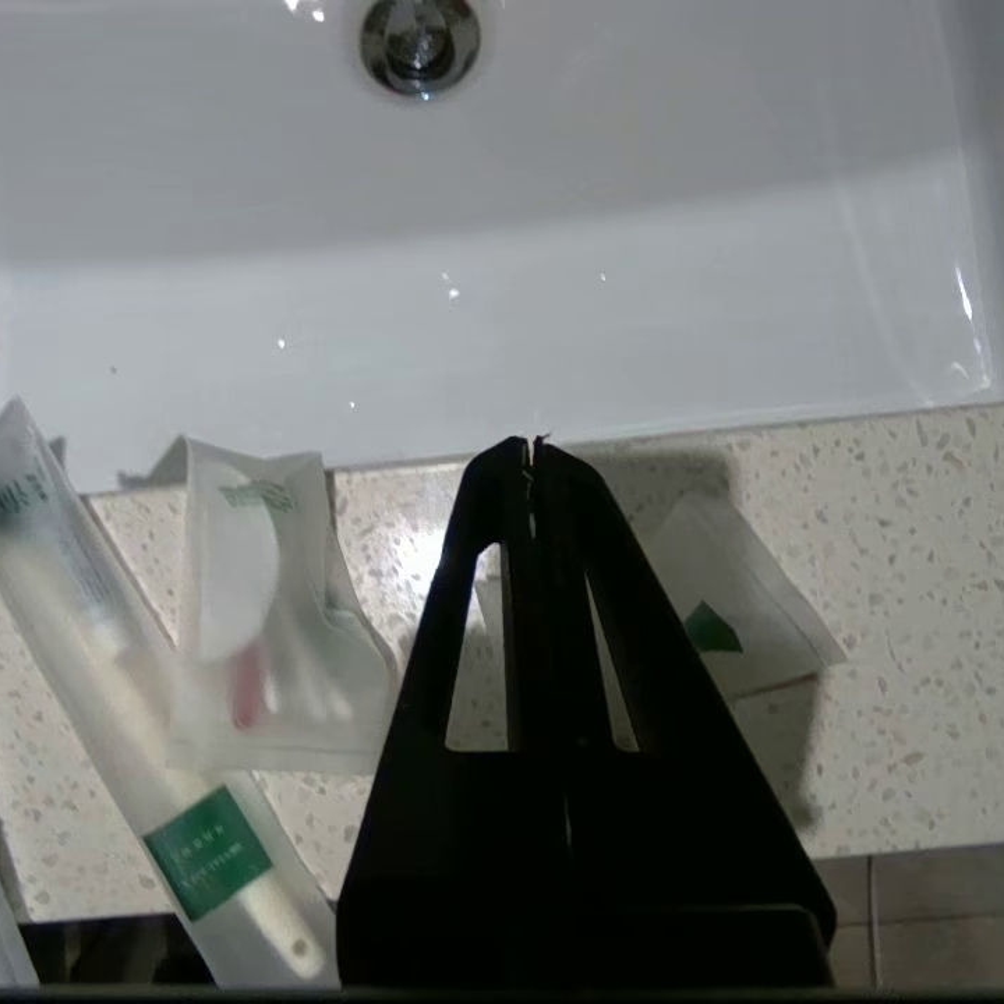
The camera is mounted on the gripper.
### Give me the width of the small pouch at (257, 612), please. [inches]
2.2

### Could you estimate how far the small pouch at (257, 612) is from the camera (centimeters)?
26.1

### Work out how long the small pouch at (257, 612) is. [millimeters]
94

